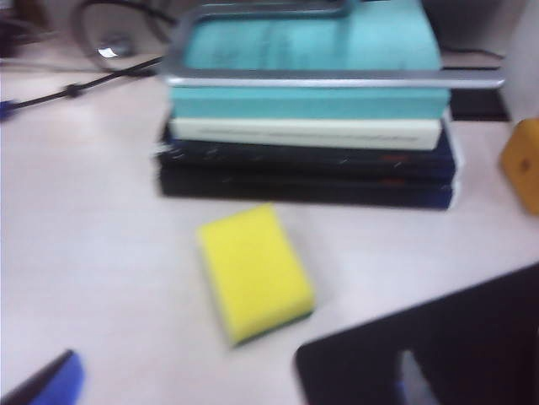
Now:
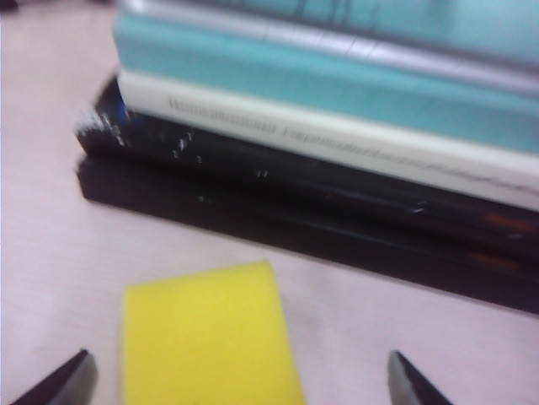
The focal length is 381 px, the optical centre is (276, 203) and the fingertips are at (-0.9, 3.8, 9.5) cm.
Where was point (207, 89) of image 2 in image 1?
[221, 119]
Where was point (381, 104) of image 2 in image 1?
[313, 108]
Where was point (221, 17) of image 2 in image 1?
[222, 79]
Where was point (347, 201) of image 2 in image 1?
[305, 164]
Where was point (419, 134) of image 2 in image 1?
[336, 120]
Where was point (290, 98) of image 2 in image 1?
[266, 114]
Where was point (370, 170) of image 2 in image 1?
[313, 145]
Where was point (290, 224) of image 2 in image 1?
[277, 185]
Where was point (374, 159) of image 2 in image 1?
[314, 139]
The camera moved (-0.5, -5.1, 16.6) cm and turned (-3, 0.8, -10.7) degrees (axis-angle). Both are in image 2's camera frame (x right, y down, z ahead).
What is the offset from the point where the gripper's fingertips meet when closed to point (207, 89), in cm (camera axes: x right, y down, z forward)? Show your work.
Same point in image 1: (221, 119)
Lens distortion: small
With the camera's turn undone = (221, 119) rotated by (3, -0.8, 10.7) degrees = (233, 88)
Disparity in x = 233 − 207 = 26 px
Pixels from centre = 233 − 276 = -43 px
Depth = (focal length × move right − pixels from centre × move ahead) / disparity = (381 × (-0.5) − (-43) × 16.6) / 26 = (-190.5 − (-713.8)) / 26 = 523.3 / 26 = 20.1 cm
Right of the camera = (x − centre x) × depth / focal length = (207 − 276) × 20.1 / 381 = -3.6 cm
Down from the camera = (y − centre y) × depth / focal length = (89 − 203) × 20.1 / 381 = -6.0 cm
From the fingertips = (right, down, depth) − fingertips = (-3.6, -6.0, 20.1) − (-0.9, 3.8, 9.5) = (-2.7, -9.8, 10.6) cm
Would the fingertips close on that exact spot? no
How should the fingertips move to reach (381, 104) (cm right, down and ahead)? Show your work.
Same point in image 1: (313, 108)
Lens distortion: small
With the camera's turn undone = (313, 108) rotated by (3, -0.8, 10.7) degrees = (327, 95)
Disparity in x = 327 − 381 = -54 px
Pixels from centre = 327 − 276 = 51 px
Depth = (focal length × move right − pixels from centre × move ahead) / disparity = (381 × (-0.5) − 51 × 16.6) / (-54) = (-190.5 − 846.6) / (-54) = -1037.1 / (-54) = 19.2 cm
Right of the camera = (x − centre x) × depth / focal length = (381 − 276) × 19.2 / 381 = 5.3 cm
Down from the camera = (y − centre y) × depth / focal length = (104 − 203) × 19.2 / 381 = -5.0 cm
From the fingertips = (right, down, depth) − fingertips = (5.3, -5.0, 19.2) − (-0.9, 3.8, 9.5) = (6.2, -8.8, 9.7) cm
Would the fingertips close on that exact spot? no
